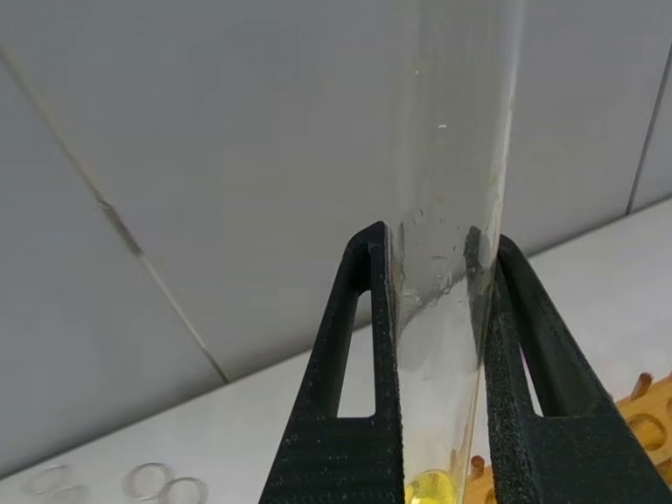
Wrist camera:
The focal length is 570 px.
**What's the camera depth reading for the spot at pixel [143, 484]? Report lengths in millimetres.**
approx. 433 millimeters

**What's the camera depth reading for the spot at pixel [140, 153]? Report lengths in millimetres.**
approx. 318 millimeters

**What's the camera depth reading for the spot at pixel [227, 297]? Report lengths in millimetres.**
approx. 416 millimeters

**What's the camera depth reading for the spot at pixel [590, 234]? Report lengths in millimetres.**
approx. 501 millimeters

**What's the camera depth reading for the spot at pixel [56, 233]? Report lengths in millimetres.**
approx. 337 millimeters

**What's the camera depth reading for the spot at pixel [649, 497]? Report lengths in millimetres.**
approx. 64 millimeters

**More than 120 millimeters between the camera and the spot at pixel [125, 82]? (yes/no)**
yes

**Determine the distance from the spot at pixel [143, 484] to the spot at pixel [649, 497]. Report lengths in millimetres.**
approx. 435 millimeters

